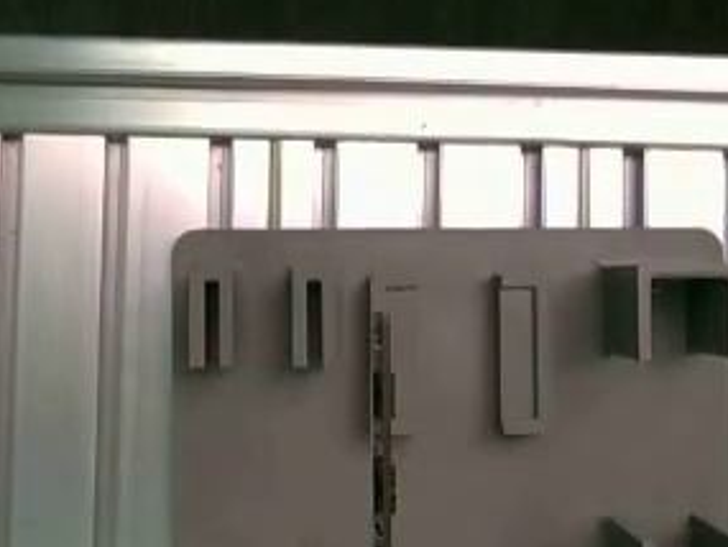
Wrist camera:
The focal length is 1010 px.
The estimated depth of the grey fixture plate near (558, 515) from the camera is 0.380 metres.
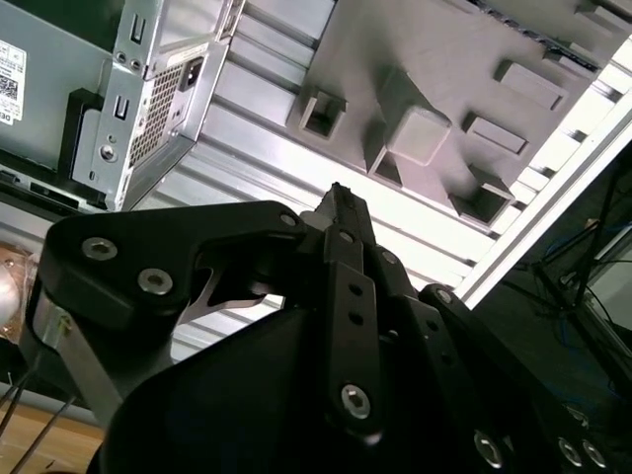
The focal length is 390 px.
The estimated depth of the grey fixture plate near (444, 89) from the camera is 0.328 metres.
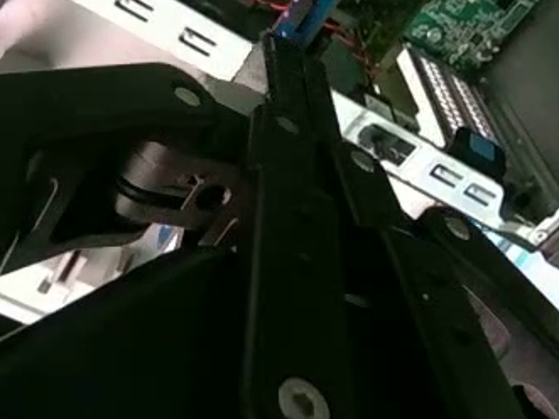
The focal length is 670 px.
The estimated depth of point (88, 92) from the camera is 0.097 metres.
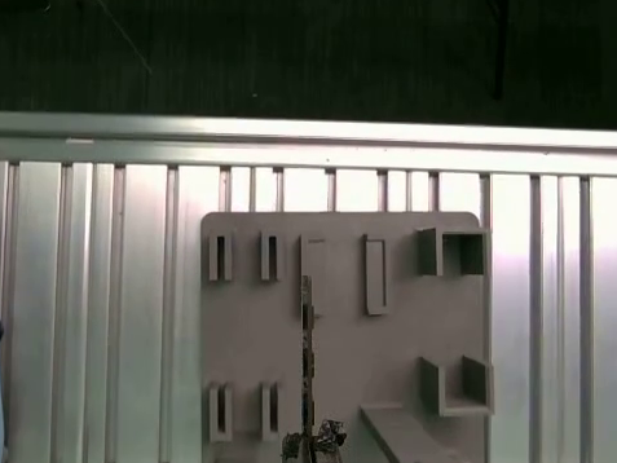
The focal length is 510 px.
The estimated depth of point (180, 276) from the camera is 0.372 metres.
